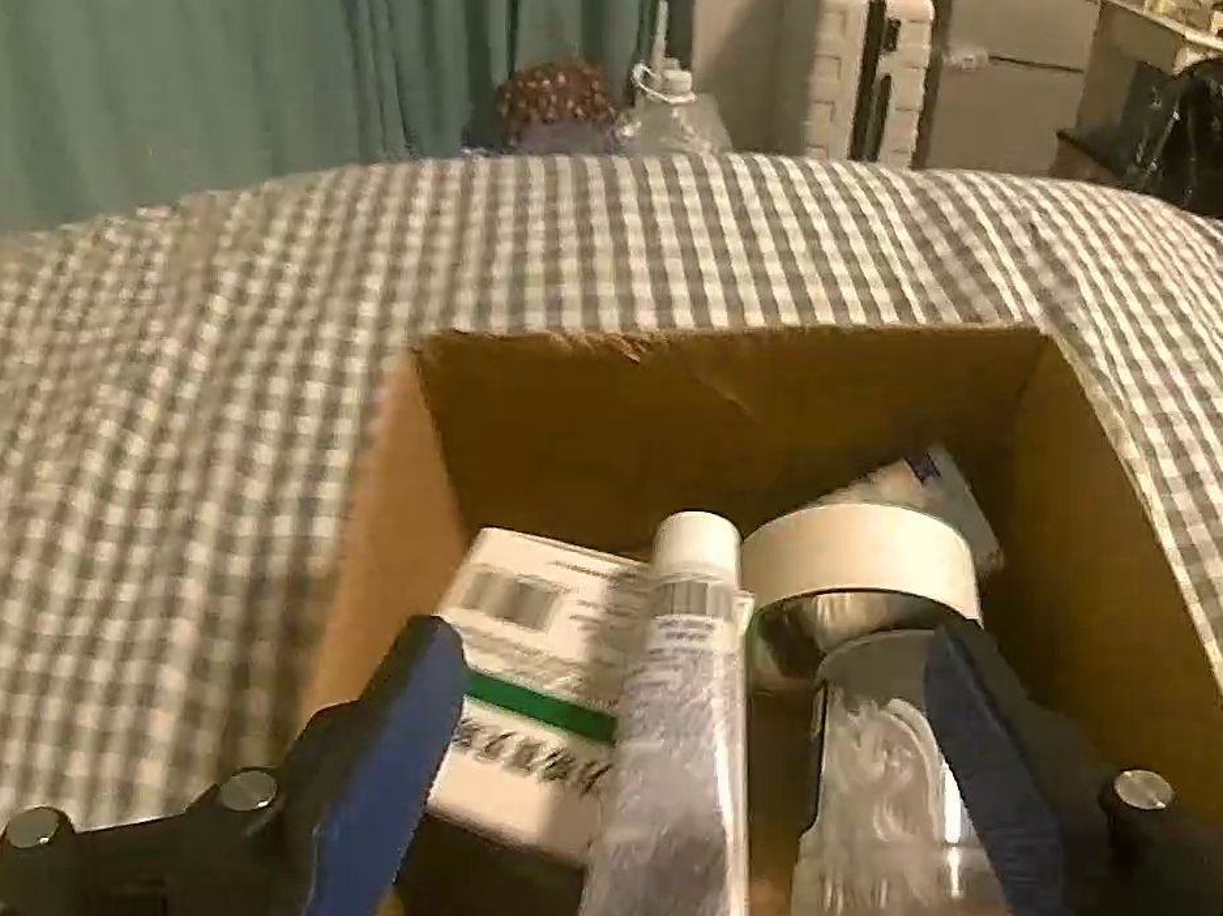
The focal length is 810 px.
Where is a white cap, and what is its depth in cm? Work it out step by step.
Position in the image: (691, 539)
Opposite edges: (654, 542), (737, 548)
Size in pixels = sqrt((737 - 654)^2 + (548 - 542)^2) = 83 px
Physical size: about 1.9 cm
Depth = focal length * physical size / size in pixels = 810 * 1.9 / 83 = 18.5 cm
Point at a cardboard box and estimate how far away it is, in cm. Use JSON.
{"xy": [574, 439], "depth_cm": 26.6}
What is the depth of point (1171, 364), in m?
0.389
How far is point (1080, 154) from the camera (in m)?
1.366
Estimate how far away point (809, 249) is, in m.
0.446
